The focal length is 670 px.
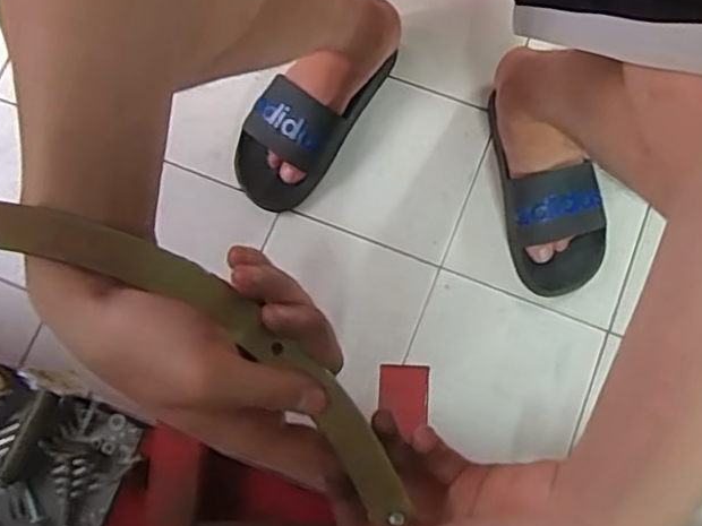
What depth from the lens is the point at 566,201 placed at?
70.7 cm

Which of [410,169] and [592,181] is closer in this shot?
[592,181]

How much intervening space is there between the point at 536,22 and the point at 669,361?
9.99 inches

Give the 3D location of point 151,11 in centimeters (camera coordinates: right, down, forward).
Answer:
(-8.7, -11.1, 29.6)

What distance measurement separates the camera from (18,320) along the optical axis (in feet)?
2.598

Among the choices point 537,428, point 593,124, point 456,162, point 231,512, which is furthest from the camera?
point 456,162

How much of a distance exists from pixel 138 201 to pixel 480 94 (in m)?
0.579

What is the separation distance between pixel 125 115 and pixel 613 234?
0.592 meters

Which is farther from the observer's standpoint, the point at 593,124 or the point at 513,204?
the point at 513,204

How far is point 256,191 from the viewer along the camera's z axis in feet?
2.568

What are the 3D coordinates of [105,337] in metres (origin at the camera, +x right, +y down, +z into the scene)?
(-0.097, 0.029, 0.279)

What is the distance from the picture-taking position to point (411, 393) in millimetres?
542

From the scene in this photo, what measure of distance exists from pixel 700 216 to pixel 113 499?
50.3 cm

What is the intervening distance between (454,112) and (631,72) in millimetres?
448

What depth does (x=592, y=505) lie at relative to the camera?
0.256m

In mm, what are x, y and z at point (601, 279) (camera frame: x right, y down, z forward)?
(280, 18, 732)

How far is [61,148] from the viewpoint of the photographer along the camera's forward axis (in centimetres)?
28.8

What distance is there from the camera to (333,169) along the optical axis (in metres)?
0.794

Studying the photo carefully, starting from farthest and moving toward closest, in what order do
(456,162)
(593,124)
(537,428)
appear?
(456,162) → (537,428) → (593,124)

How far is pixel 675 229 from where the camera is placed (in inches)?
10.79

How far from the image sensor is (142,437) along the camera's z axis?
586 mm

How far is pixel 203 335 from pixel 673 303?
0.620 ft

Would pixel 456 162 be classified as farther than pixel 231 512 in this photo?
Yes
